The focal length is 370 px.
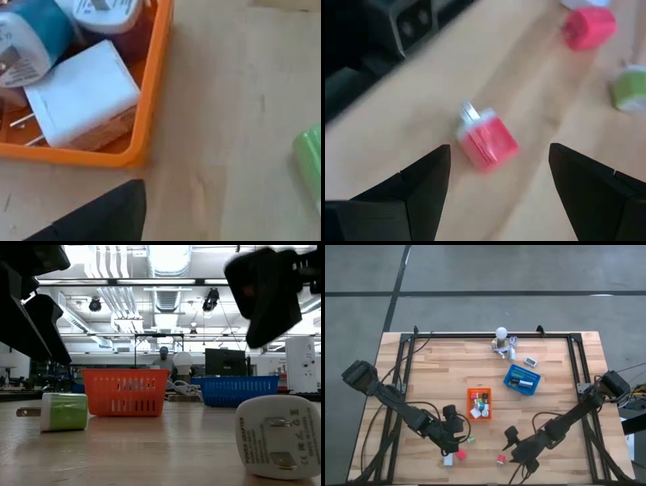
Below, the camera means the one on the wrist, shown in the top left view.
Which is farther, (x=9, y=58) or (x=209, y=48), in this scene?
(x=209, y=48)

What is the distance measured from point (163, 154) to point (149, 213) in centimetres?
2.8

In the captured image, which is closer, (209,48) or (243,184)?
(243,184)

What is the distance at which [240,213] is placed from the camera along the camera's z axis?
0.524 feet

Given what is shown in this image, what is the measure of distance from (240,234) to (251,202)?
0.015 m

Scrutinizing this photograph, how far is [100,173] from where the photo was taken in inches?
7.11

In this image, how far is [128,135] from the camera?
18.1cm

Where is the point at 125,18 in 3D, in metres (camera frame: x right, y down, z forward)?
(-0.015, -0.044, 0.167)

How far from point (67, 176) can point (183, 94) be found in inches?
2.68

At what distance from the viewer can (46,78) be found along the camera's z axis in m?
0.170

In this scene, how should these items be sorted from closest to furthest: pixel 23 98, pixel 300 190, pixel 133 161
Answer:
pixel 133 161
pixel 300 190
pixel 23 98

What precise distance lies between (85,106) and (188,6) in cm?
8.8

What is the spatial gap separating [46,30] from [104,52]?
0.083ft

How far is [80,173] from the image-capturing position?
18.3 cm

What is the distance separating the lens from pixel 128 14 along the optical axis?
16.8 centimetres

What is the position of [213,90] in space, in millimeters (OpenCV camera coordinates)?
(27, -15, 185)

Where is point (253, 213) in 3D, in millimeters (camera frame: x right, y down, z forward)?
(41, 41, 158)

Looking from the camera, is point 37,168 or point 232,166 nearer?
point 232,166

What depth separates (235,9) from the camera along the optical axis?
0.200 metres

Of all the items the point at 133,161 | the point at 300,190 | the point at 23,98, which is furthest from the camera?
the point at 23,98

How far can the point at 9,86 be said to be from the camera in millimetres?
172

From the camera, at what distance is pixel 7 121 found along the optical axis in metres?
0.194
